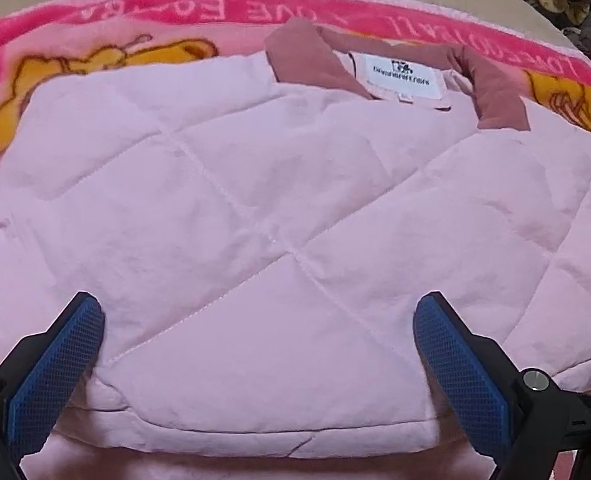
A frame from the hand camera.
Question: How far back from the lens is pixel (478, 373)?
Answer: Approximately 8.0 centimetres.

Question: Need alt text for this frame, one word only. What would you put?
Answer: Clothing

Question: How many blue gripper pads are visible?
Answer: There are two blue gripper pads visible.

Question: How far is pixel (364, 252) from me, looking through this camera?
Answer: Approximately 13.5 centimetres.

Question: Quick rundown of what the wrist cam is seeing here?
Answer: A pale pink quilted garment with a mauve collar and a white neck label fills most of the view. It lies on a brighter pink fabric with yellow-brown patterns and some lettering. Two gripper fingers with blue pads reach in from the bottom corners.

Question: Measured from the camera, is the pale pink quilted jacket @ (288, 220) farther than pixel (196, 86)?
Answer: No.

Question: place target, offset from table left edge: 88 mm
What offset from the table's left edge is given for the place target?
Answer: The place target's offset is 88 mm.

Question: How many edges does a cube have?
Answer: 12 edges

